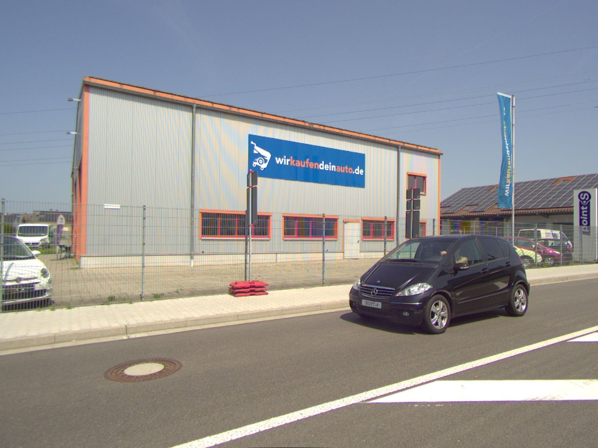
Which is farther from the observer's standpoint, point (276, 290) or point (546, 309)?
point (276, 290)

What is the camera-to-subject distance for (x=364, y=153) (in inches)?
918

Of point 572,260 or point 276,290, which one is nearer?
point 276,290

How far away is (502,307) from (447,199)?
5003 centimetres

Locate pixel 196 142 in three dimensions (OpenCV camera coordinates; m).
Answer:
(-4.90, -3.72, 17.34)

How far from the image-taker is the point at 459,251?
9.10m

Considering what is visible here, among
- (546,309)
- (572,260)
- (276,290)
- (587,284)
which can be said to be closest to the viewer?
(546,309)

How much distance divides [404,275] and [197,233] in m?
12.4

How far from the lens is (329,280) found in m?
12.0

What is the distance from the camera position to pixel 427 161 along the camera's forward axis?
87.0ft

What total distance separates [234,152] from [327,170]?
19.2 feet

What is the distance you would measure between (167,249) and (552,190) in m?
44.4

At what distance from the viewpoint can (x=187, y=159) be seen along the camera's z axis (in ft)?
56.1

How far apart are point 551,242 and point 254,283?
17.0 m

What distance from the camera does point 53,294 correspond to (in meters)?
8.06

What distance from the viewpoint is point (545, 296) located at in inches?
365

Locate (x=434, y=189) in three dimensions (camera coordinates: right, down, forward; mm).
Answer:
(9770, -2424, 26953)

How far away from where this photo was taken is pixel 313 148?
21.0 m

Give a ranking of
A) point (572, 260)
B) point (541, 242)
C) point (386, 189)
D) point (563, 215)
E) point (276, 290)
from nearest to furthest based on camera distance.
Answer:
point (276, 290) → point (541, 242) → point (572, 260) → point (386, 189) → point (563, 215)

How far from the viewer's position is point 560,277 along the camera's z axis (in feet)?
45.3

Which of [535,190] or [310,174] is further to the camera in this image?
[535,190]

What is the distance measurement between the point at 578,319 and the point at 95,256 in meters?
15.7

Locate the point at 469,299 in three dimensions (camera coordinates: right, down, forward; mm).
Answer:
(3034, 1286, 6605)
